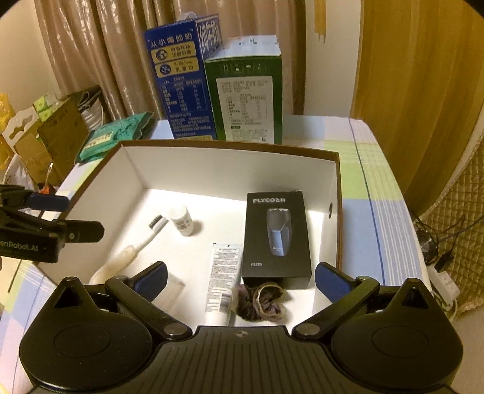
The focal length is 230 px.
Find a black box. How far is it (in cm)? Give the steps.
Location: (276, 244)
Endpoints: (244, 240), (308, 240)
Span in pixels = 308 - 244 = 64 px
Actual span ≈ 7.8 cm
Distance from the camera = focal length × actual span / span in pixels = 230 × 7.8 / 64 = 28.0 cm
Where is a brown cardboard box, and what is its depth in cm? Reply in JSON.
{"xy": [63, 134], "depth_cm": 89.7}
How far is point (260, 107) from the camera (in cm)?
36.4
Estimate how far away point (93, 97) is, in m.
1.10
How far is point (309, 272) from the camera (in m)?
0.24
